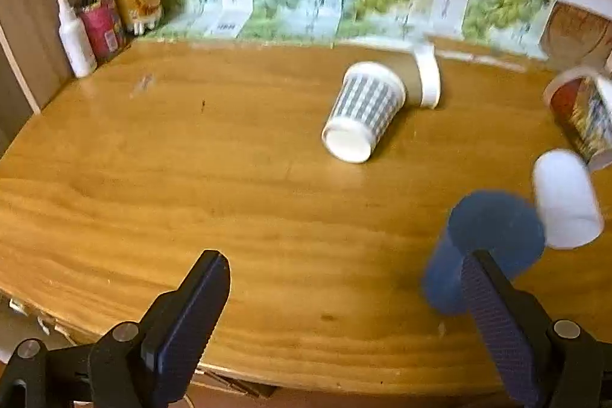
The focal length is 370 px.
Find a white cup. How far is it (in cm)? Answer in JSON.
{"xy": [369, 101], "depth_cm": 35.7}
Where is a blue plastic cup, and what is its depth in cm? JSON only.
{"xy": [493, 221], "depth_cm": 22.1}
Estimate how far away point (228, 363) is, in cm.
23.9
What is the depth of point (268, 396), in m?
0.778
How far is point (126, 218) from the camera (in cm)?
31.4
